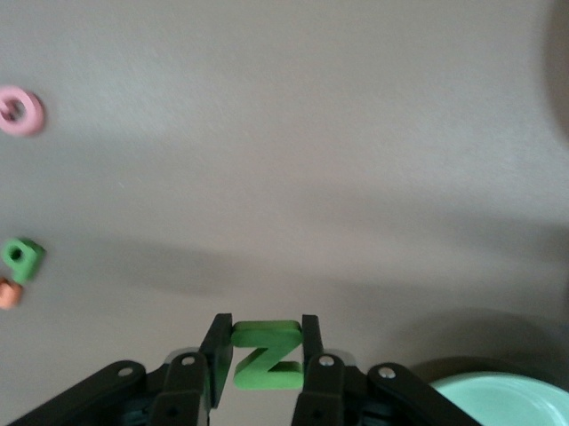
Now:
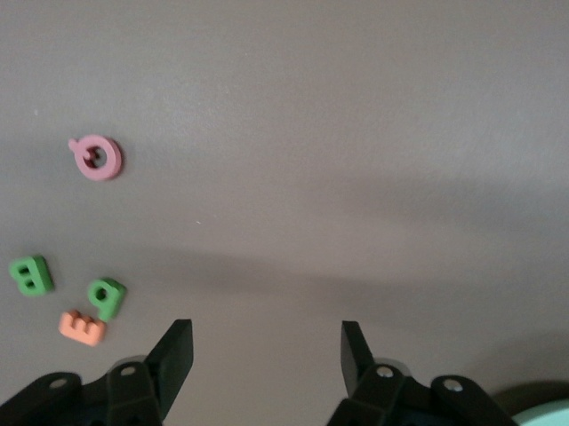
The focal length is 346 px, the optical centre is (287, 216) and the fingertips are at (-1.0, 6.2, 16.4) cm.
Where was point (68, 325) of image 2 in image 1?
out of view
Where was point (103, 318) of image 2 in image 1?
[18, 280]
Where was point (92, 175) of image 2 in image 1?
[9, 129]
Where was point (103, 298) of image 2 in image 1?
[17, 259]
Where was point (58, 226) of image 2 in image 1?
out of view
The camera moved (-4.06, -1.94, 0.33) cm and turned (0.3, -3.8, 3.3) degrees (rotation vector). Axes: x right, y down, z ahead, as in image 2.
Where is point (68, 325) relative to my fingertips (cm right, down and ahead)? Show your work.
Same point in image 1: out of view, so can't triangulate
Estimated depth ≈ 28.1 cm
Right of the camera ≈ -18.1 cm
Down from the camera ≈ 8.9 cm
From the fingertips = (right, down, depth) - fingertips = (-18.1, 8.9, 28.1) - (-1.0, 6.2, 16.4) = (-17.1, 2.7, 11.7) cm
Would the fingertips close on that exact spot? no
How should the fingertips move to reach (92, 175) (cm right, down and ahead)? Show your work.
Same point in image 1: (9, 129)
Lens distortion: small
With the camera's turn undone = (9, 129) rotated by (-0.3, 3.8, -3.3) degrees = (41, 150)
Shift in x = 41 - 92 = -51 px
Pixels from centre = 41 - 287 = -246 px
Depth = (focal length × move right - pixels from centre × move ahead) / shift = (346 × (-4.06) - (-246) × 0.33) / (-51) = (-1404.76 - (-81.18)) / (-51) = -1323.58 / (-51) = 26.0 cm
Right of the camera ≈ -14.9 cm
Down from the camera ≈ -3.1 cm
From the fingertips = (right, down, depth) - fingertips = (-14.9, -3.1, 26.0) - (-1.0, 6.2, 16.4) = (-13.9, -9.3, 9.6) cm
Would the fingertips close on that exact spot? no
